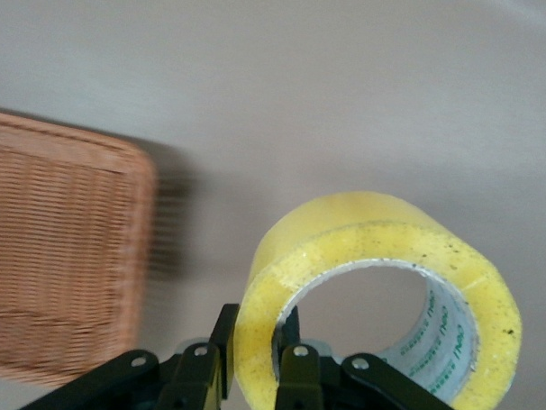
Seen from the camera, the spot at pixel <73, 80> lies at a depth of 35cm.
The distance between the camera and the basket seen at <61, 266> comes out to 38cm.
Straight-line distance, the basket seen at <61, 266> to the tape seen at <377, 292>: 35cm.
